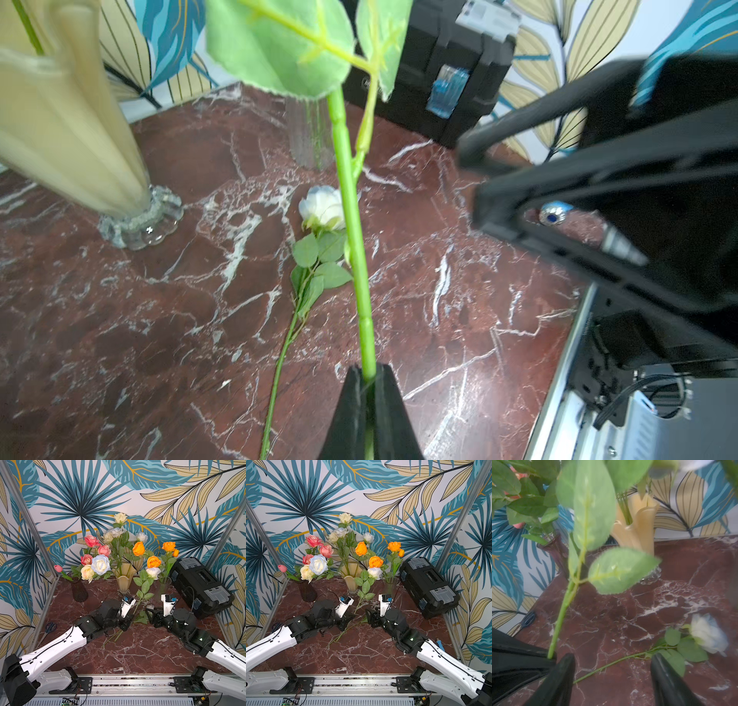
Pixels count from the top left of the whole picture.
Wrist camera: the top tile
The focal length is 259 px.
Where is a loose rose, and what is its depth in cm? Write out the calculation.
Pixel: (323, 206)
Edge pixels: (319, 186), (322, 227)
Size in pixels = √((322 − 319)² + (227 − 186)²) = 41 px
Physical size ≈ 5.3 cm
Depth = focal length × physical size / size in pixels = 259 × 5.3 / 41 = 33.5 cm
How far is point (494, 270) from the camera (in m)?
0.41
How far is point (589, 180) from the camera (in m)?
0.07
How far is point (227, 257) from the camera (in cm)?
34.6
